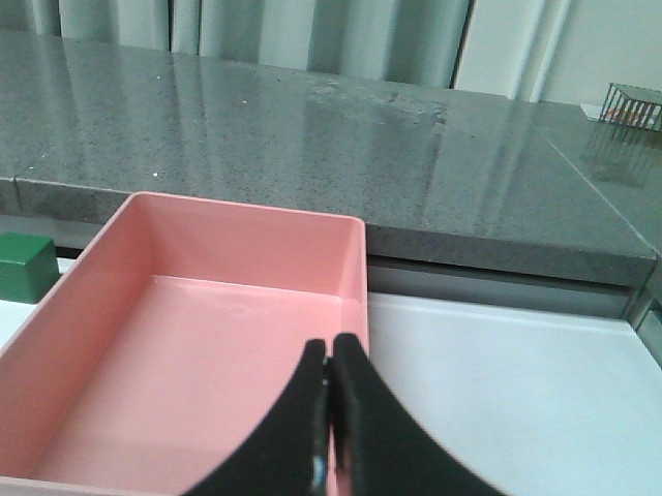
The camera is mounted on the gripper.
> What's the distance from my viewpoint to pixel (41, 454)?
0.371 m
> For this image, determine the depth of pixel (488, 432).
0.451 m
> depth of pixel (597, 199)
0.698 m
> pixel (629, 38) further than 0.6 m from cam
yes
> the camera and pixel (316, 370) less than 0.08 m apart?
no
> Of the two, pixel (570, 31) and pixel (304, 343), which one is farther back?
pixel (570, 31)
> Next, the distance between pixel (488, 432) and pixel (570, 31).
0.944 m
